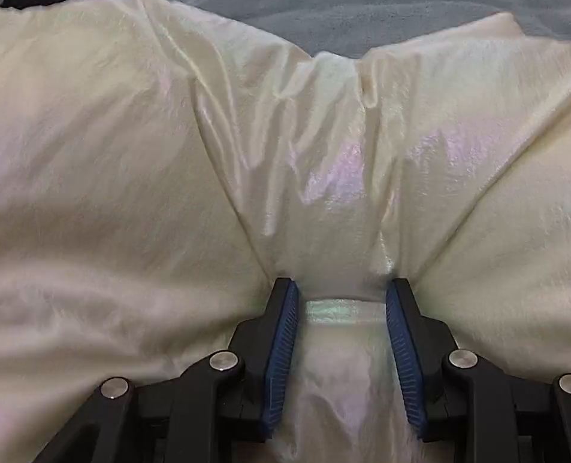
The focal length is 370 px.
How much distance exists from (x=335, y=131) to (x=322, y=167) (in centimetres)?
1.5

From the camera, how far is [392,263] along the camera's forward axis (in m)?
0.11

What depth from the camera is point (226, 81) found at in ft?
0.44

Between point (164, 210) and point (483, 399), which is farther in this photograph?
point (164, 210)

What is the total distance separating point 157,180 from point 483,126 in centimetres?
11.4

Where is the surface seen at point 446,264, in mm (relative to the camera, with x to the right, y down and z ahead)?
(48, 11, 104)

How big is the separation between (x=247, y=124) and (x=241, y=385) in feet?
0.29

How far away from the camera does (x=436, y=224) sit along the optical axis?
107 millimetres

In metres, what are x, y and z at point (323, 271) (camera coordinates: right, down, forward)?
(0.012, 0.013, 0.117)

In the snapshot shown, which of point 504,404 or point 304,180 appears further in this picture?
point 304,180

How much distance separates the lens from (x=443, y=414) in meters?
0.06

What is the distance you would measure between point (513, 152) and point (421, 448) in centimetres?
9.5

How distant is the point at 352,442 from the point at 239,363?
0.129 feet

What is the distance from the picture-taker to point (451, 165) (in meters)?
0.11

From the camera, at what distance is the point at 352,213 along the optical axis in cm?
11.9

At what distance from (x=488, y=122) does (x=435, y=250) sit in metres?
0.05

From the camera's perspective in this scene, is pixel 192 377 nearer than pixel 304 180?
Yes

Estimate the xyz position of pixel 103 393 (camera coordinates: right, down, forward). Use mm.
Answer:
(-39, 35, 66)

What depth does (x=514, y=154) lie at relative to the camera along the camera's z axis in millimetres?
104

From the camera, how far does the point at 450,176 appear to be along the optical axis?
0.11m

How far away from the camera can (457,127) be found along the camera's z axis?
0.377 ft
